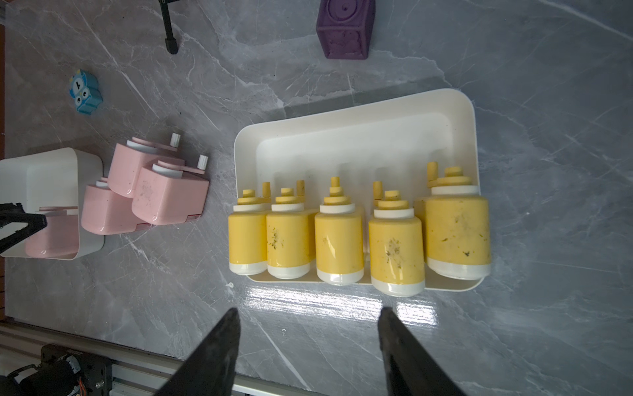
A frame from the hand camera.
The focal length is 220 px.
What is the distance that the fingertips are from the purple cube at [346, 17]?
0.270 meters, roughly.

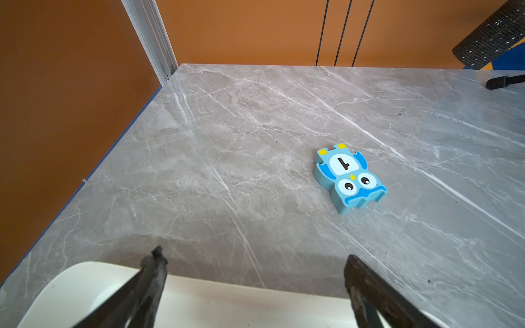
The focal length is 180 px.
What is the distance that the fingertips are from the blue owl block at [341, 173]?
0.139 meters, roughly.

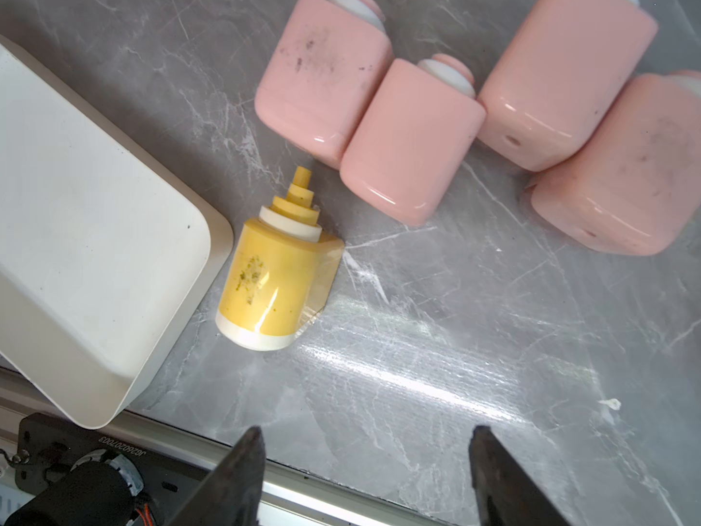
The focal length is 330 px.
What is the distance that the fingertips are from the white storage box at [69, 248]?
0.319 meters, roughly.

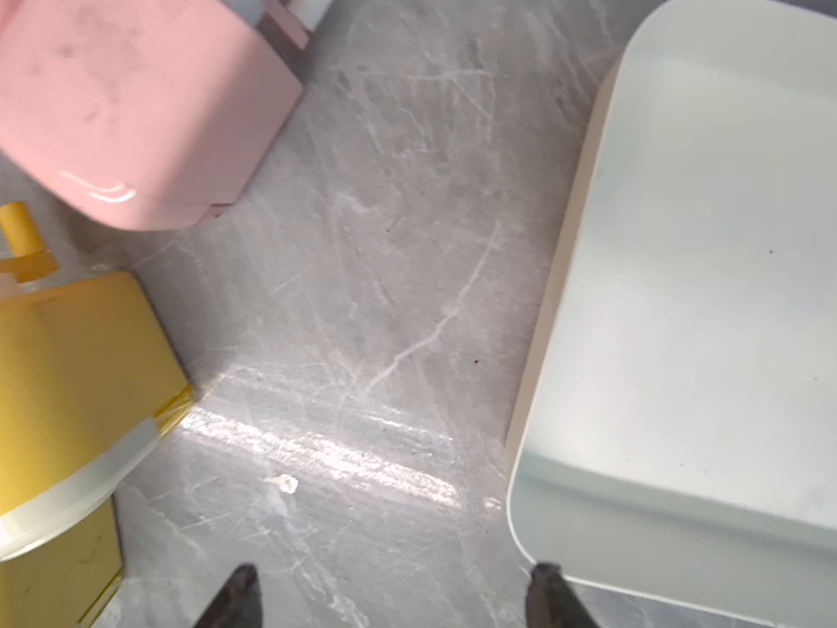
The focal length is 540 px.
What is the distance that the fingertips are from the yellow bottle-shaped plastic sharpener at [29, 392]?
0.120 meters, roughly.

